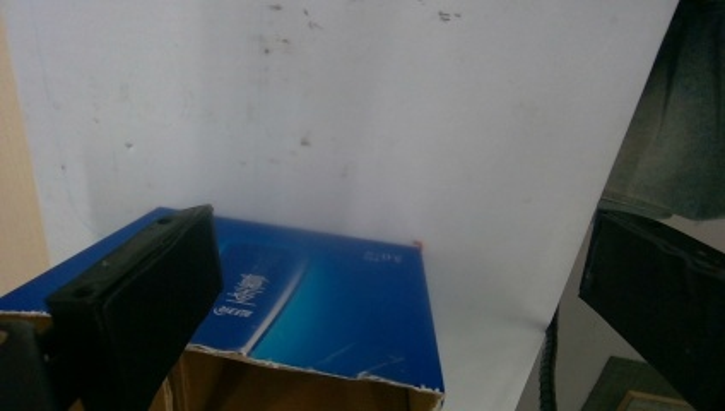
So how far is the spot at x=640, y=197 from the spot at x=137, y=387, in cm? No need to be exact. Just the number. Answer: 51
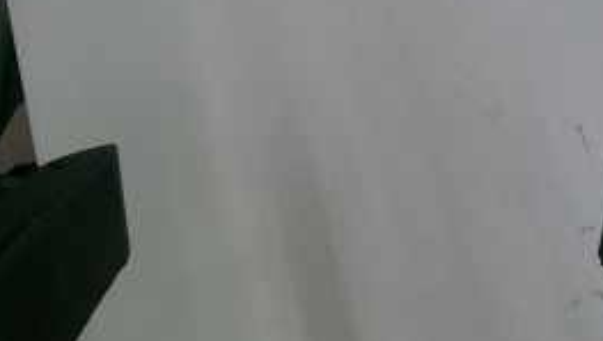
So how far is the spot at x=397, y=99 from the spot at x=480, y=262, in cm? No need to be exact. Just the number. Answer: 8
